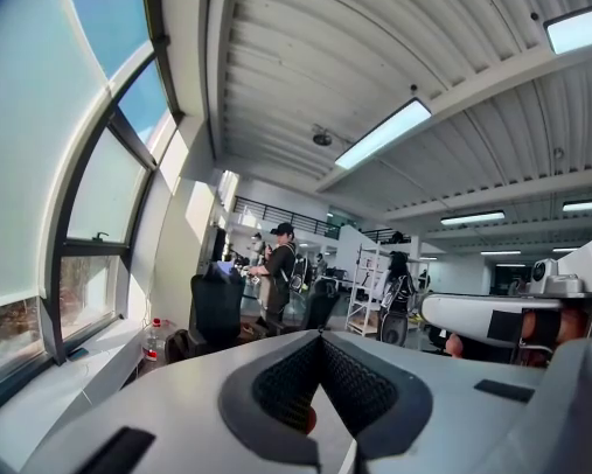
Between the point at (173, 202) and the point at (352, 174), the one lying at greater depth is the point at (352, 174).
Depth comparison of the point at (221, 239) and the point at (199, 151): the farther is the point at (221, 239).
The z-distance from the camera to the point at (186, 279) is 1.5 m.
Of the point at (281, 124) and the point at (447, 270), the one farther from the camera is the point at (447, 270).
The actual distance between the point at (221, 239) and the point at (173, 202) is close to 1.8 m.
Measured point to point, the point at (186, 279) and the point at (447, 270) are 5.7 m apart.
